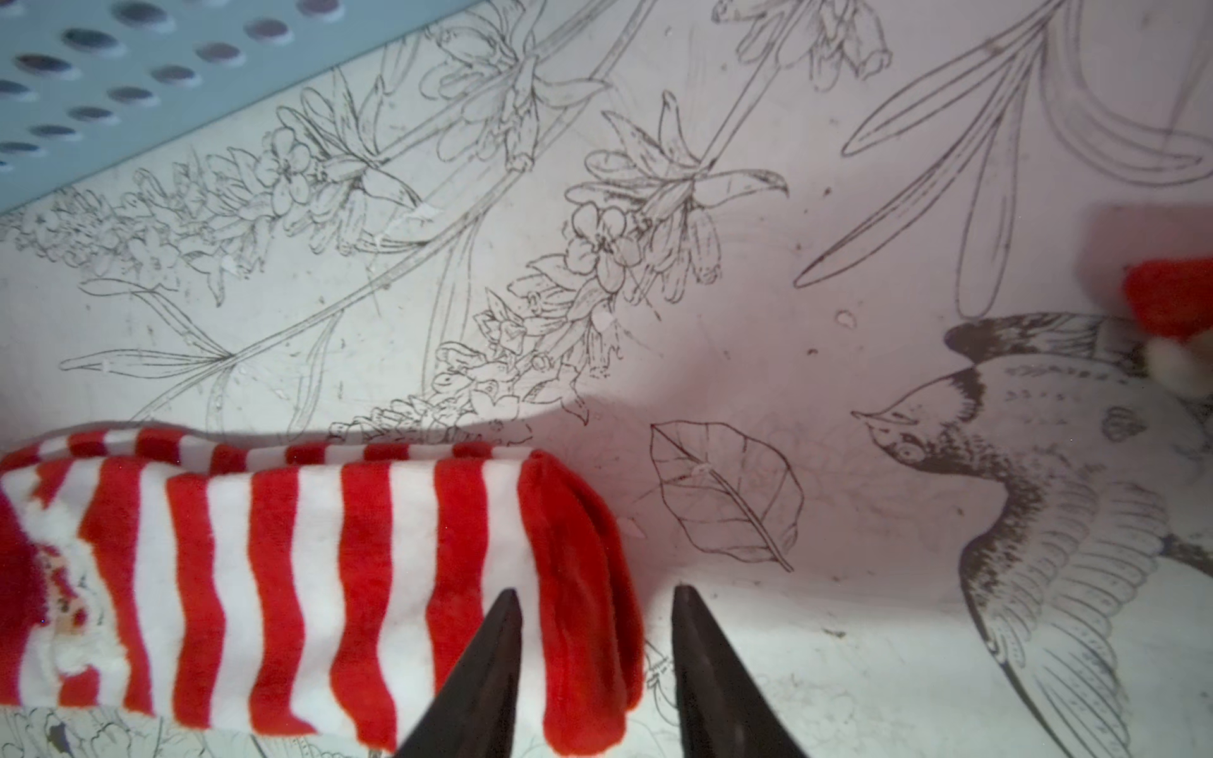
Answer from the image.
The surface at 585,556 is 1.8 centimeters above the table.
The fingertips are 2.9 centimeters off the table.
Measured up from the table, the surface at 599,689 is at 2.1 centimeters.
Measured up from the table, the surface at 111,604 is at 1.6 centimeters.
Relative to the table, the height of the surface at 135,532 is 1.5 centimeters.
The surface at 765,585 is 0.0 centimeters above the table.
